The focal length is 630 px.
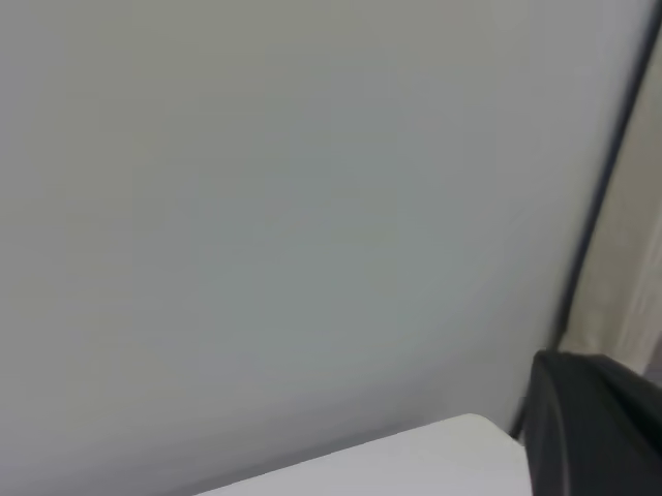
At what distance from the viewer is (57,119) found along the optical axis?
535 mm

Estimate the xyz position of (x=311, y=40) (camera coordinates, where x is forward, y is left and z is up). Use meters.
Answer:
(0.632, 0.026, 0.214)

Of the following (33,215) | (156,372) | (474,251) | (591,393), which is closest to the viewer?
(591,393)

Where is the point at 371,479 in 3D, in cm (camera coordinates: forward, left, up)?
(87.4, -4.7, -30.9)

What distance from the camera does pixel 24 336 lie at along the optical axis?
60.8 centimetres

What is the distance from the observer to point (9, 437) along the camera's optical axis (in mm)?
660

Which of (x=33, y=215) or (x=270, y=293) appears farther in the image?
(x=270, y=293)

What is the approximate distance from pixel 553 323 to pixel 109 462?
785 mm

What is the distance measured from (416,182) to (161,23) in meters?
0.367

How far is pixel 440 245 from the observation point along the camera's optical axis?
2.871 feet

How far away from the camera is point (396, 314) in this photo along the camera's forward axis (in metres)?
0.894

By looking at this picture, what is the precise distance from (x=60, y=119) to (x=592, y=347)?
1.029 m

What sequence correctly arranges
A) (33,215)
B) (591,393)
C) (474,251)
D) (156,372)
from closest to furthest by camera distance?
1. (591,393)
2. (33,215)
3. (156,372)
4. (474,251)

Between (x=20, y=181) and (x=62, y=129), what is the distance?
5.7 centimetres

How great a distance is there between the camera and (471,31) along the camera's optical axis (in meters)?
0.732

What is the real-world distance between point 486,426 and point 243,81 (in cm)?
72.1

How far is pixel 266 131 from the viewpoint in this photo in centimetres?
64.9

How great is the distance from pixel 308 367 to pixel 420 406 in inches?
10.64

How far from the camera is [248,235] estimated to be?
0.695 meters

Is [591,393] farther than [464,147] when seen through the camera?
No

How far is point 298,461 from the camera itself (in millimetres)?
945

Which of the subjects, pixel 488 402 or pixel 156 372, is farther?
pixel 488 402

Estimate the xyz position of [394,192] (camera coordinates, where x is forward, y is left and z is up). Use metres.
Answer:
(0.785, -0.070, 0.078)
